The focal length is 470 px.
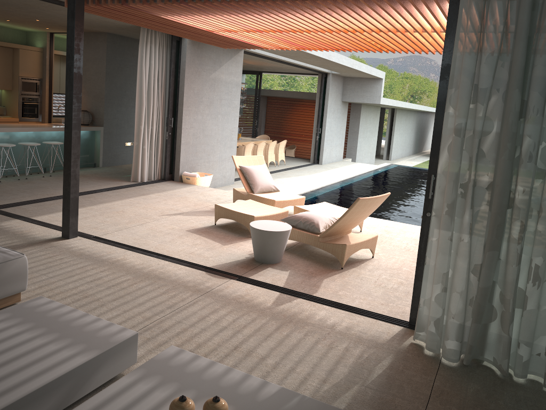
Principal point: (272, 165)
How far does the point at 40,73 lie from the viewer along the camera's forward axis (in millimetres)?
11190

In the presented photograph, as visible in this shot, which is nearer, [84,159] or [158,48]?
[158,48]

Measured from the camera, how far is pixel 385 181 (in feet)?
46.7

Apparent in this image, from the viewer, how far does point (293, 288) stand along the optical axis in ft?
14.9

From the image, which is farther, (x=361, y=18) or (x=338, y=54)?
(x=338, y=54)

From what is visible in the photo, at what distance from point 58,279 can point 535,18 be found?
431cm

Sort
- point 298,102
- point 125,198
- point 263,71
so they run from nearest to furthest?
point 125,198 → point 263,71 → point 298,102

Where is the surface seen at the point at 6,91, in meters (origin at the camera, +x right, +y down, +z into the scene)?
(-6.21, -1.73, 10.96)

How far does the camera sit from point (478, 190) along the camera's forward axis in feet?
10.9

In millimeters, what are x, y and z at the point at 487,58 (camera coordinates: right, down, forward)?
(1441, -714, 3164)

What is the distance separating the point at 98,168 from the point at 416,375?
28.7ft

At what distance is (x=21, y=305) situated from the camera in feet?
10.4

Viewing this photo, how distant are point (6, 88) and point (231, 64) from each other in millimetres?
5142

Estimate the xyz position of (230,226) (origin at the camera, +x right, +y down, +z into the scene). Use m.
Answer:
(-0.60, 0.85, 6.59)

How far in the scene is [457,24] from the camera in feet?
10.8

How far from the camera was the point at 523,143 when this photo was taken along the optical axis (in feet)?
10.1

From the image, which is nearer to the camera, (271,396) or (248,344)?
(271,396)

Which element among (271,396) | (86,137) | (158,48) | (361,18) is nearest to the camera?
(271,396)

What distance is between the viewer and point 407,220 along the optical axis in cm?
923

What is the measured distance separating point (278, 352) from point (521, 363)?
1652 mm

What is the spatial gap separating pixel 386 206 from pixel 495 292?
7.22 m

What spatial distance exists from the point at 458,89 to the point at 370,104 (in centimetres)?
1876

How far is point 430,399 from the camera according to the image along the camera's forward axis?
2904mm
